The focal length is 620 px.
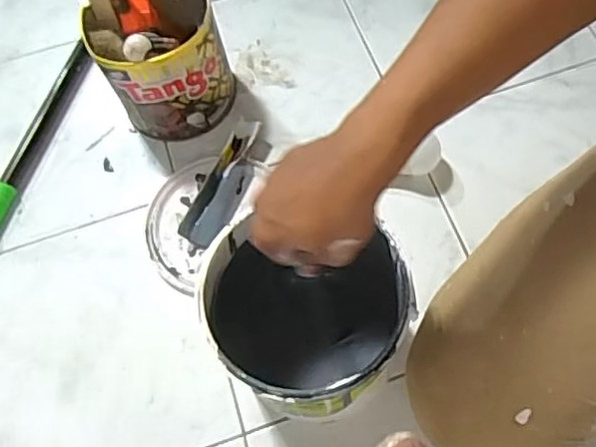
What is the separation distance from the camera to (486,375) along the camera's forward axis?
50.4 cm

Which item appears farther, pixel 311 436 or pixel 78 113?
pixel 78 113

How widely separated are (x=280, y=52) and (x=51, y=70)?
33.3cm

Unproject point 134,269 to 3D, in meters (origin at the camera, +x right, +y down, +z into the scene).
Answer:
(-0.197, 0.056, 0.766)

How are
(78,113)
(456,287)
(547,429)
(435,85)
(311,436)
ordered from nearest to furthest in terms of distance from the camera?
(435,85)
(547,429)
(456,287)
(311,436)
(78,113)

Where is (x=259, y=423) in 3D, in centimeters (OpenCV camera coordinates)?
(-4.1, 21.6, 68.0)

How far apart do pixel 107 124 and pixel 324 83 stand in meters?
0.31

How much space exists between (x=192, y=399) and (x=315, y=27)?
1.790 ft

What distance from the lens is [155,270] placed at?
2.473ft

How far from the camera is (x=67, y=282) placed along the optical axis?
0.78 m

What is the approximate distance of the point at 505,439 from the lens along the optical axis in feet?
1.68

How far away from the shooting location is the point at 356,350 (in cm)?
66.6

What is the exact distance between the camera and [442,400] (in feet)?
1.78

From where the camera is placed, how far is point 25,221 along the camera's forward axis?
0.82 m

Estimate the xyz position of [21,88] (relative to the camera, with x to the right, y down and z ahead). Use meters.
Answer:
(-0.397, -0.196, 0.916)

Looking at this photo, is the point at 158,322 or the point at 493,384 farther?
the point at 158,322

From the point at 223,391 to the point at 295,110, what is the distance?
14.92 inches

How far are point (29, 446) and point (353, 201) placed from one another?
20.19 inches

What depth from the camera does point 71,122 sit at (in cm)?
87.7

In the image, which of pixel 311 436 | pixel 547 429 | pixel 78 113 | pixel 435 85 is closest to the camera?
pixel 435 85

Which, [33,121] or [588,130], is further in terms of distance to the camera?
[33,121]

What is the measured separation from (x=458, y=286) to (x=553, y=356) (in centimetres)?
10.5

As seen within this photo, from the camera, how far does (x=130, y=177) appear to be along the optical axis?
0.83 meters
